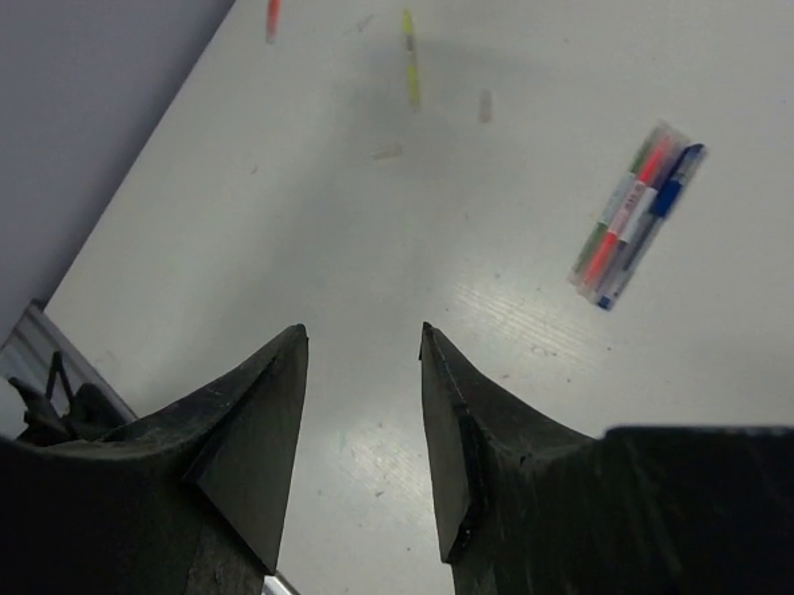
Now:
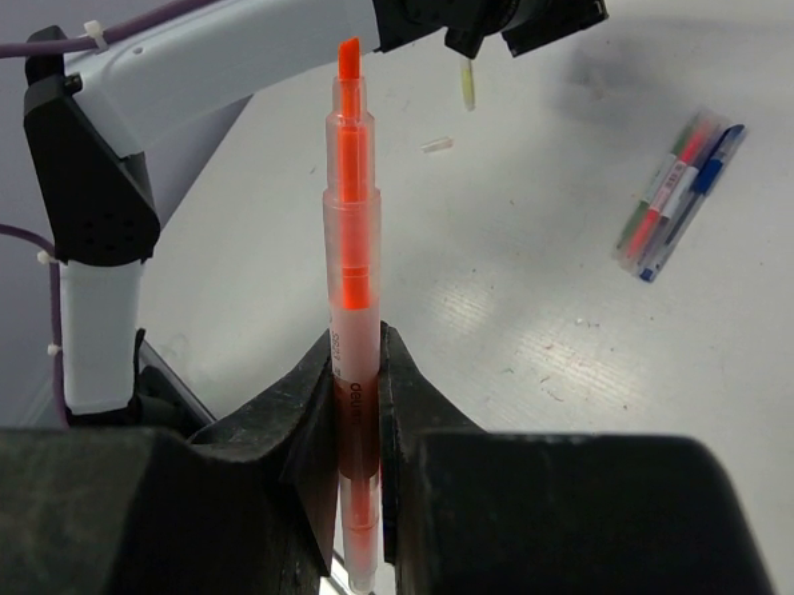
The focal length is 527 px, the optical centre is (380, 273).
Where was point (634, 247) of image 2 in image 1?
[592, 272]
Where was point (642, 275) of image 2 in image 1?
[600, 303]
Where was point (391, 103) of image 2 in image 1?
[337, 98]
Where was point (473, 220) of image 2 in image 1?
[426, 235]
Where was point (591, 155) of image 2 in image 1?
[548, 169]
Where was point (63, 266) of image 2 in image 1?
moved
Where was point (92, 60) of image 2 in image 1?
moved
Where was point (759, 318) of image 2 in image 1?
[715, 352]
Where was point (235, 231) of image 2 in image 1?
[171, 235]
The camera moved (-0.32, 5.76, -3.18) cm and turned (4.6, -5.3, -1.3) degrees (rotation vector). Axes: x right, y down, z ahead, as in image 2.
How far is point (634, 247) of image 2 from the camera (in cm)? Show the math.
Same point in image 1: (592, 272)
Lens distortion: small
With the camera's turn undone = (592, 272) rotated by (-4.6, 5.3, 1.3) degrees = (651, 321)
Shift in y = 321 - 247 = 74 px
Pixels from centre = 321 - 273 = 48 px
Depth = (focal length * move down - pixels from centre * move ahead) / shift = (527 * 5.76 - 48 * (-3.18)) / 74 = (3035.52 - (-152.64)) / 74 = 3188.16 / 74 = 43.1 cm
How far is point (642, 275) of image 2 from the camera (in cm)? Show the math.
Same point in image 1: (600, 303)
Lens distortion: small
With the camera's turn undone = (600, 303) rotated by (-4.6, 5.3, 1.3) degrees = (661, 354)
Shift in y = 354 - 275 = 79 px
Pixels from centre = 354 - 273 = 81 px
Depth = (focal length * move down - pixels from centre * move ahead) / shift = (527 * 5.76 - 81 * (-3.18)) / 79 = (3035.52 - (-257.58)) / 79 = 3293.1 / 79 = 41.7 cm
